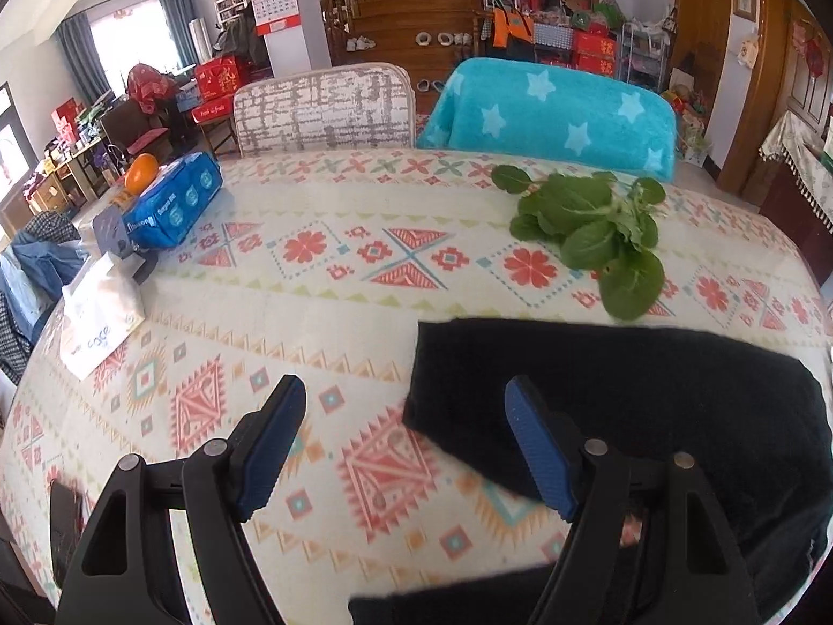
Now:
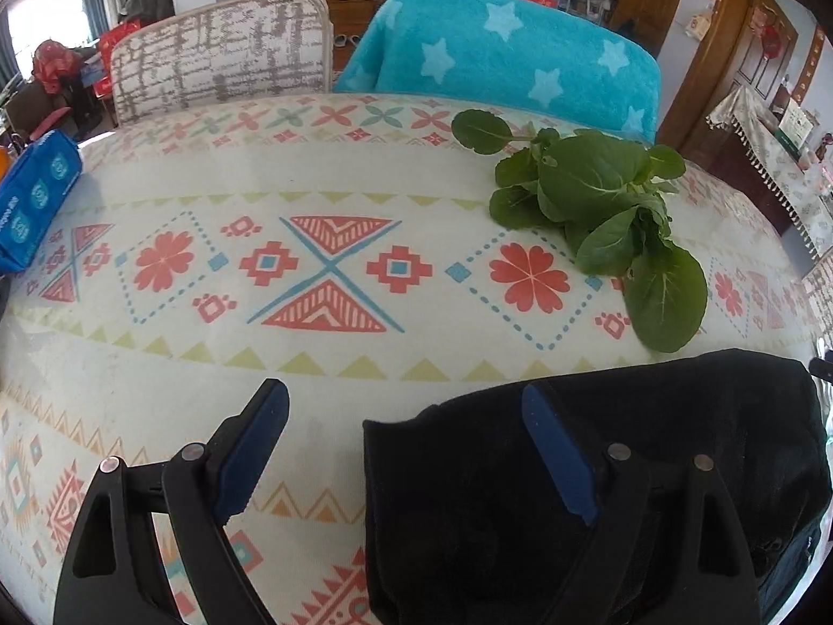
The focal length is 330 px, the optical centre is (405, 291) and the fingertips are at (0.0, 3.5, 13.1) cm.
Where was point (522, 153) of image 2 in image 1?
[535, 192]
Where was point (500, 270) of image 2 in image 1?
[510, 263]
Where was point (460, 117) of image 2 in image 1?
[496, 170]
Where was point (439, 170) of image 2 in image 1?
[482, 204]
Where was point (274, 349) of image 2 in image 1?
[375, 293]
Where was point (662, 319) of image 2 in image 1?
[627, 299]
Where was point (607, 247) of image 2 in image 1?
[584, 250]
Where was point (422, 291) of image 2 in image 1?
[462, 271]
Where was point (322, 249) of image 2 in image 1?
[406, 246]
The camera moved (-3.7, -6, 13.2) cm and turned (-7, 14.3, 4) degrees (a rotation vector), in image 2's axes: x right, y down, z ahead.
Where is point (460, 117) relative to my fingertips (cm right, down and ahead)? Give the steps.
Same point in image 1: (496, 170)
Lens distortion: too large to triangulate
Estimated depth ≈ 22.8 cm
Right of the camera ≈ 4.2 cm
Down from the camera ≈ -13.5 cm
From the fingertips = (right, down, depth) - fingertips = (4.2, -13.5, 22.8) - (0.0, 3.5, 13.1) = (4.2, -17.0, 9.7) cm
Between the fingers? no
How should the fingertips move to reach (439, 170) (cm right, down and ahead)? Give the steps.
Same point in image 1: (482, 204)
Lens distortion: too large to triangulate
Estimated depth ≈ 24.2 cm
Right of the camera ≈ 2.6 cm
Down from the camera ≈ -9.4 cm
From the fingertips = (right, down, depth) - fingertips = (2.6, -9.4, 24.2) - (0.0, 3.5, 13.1) = (2.6, -12.9, 11.1) cm
Between the fingers? no
